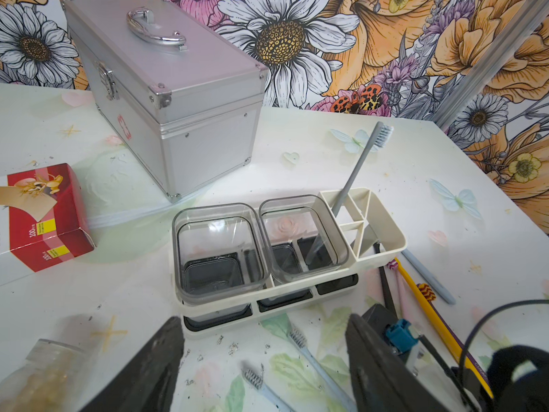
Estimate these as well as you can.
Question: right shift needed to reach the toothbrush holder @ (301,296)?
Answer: Yes.

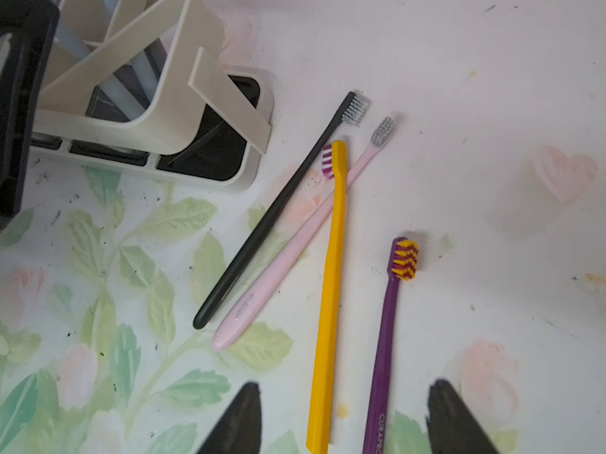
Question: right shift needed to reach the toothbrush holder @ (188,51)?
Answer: No.

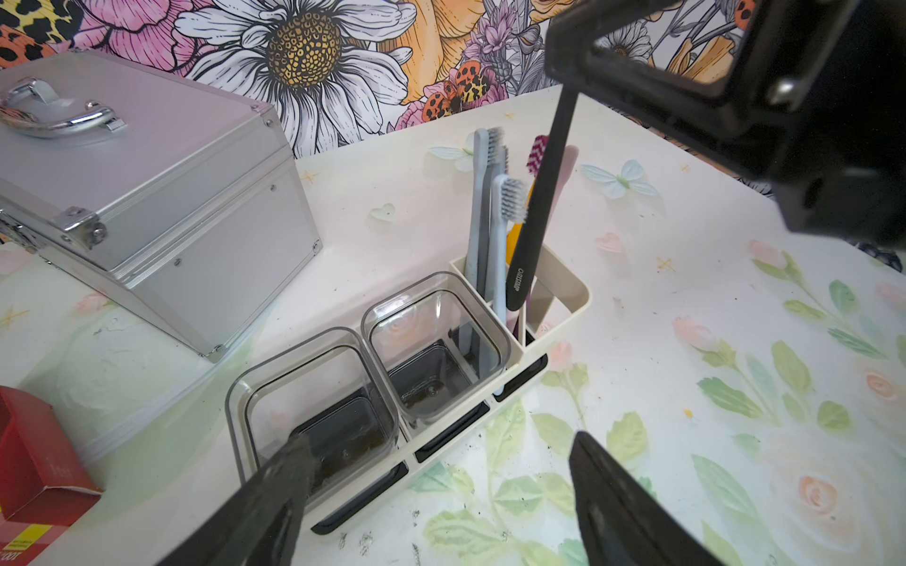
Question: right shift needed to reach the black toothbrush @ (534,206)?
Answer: Yes.

